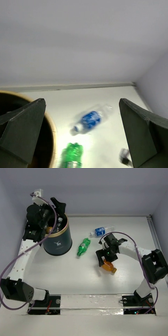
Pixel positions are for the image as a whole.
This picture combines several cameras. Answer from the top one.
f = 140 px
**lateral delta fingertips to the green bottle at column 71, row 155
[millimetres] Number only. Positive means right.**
-46

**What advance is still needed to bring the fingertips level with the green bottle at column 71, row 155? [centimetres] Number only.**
2.5

